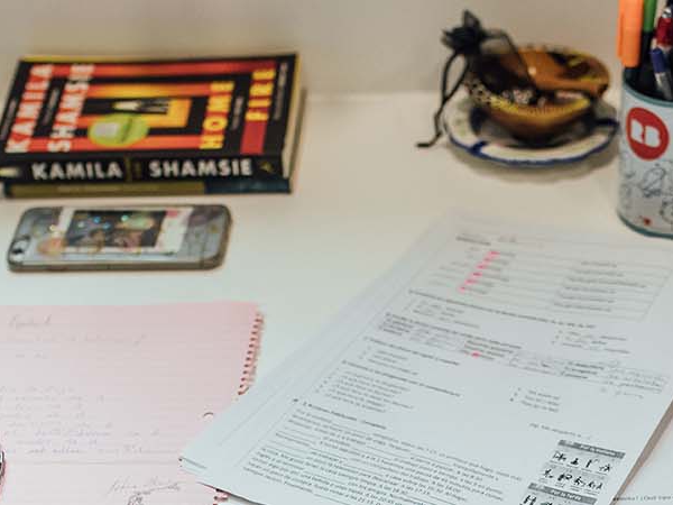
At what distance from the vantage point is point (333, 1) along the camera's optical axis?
1146 millimetres

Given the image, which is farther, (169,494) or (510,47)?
(510,47)

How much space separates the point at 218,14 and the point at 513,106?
255mm

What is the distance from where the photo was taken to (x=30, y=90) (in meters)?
1.16

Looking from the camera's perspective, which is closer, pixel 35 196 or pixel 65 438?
pixel 65 438

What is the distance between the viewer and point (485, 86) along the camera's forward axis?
43.4 inches

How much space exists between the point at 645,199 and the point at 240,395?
0.31 m

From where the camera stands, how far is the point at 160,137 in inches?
43.3

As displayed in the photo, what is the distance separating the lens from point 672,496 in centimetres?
78

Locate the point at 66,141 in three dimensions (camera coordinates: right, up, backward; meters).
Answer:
(-0.20, 0.08, -1.10)

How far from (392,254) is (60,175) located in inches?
10.3

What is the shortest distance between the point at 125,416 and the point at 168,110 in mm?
323

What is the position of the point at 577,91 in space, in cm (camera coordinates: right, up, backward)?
(18, 12, -109)

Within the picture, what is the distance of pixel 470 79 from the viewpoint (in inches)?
43.9

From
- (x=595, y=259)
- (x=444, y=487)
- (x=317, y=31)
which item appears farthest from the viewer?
(x=317, y=31)

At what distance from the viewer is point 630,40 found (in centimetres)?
92

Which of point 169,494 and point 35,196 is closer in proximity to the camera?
point 169,494

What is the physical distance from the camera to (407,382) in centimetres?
88

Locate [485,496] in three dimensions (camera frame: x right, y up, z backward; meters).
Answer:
(0.08, -0.13, -0.79)

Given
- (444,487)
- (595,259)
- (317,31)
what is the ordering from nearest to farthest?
(444,487), (595,259), (317,31)

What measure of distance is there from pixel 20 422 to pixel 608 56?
0.56m

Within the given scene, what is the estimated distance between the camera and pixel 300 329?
37.2 inches

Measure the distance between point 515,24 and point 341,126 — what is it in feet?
0.53
